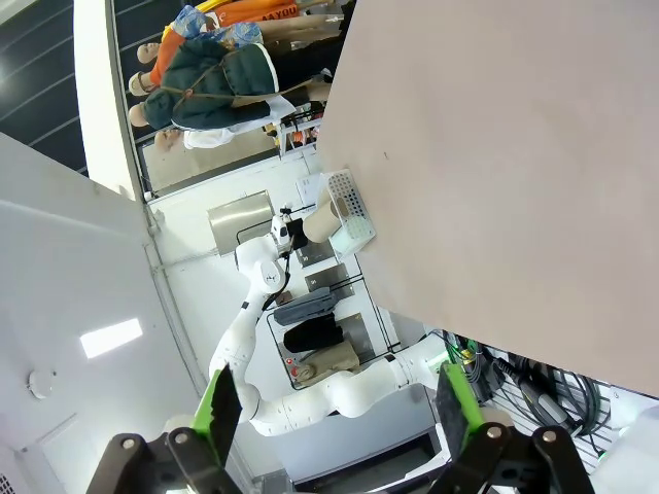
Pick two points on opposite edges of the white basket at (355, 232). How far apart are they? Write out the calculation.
True size: about 21.0 cm
Edges: (327, 174), (358, 250)
Size in pixels = sqrt((358 - 327)^2 + (250 - 174)^2) = 82 px
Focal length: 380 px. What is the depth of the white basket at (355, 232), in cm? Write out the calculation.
Distance from the camera = focal length * true size / size in pixels = 380 * 21.0 / 82 = 97.3 cm
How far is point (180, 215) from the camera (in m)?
4.165
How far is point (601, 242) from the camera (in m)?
0.269
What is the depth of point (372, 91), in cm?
62.2
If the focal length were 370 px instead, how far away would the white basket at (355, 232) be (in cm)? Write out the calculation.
Distance from the camera = focal length * true size / size in pixels = 370 * 21.0 / 82 = 94.8 cm
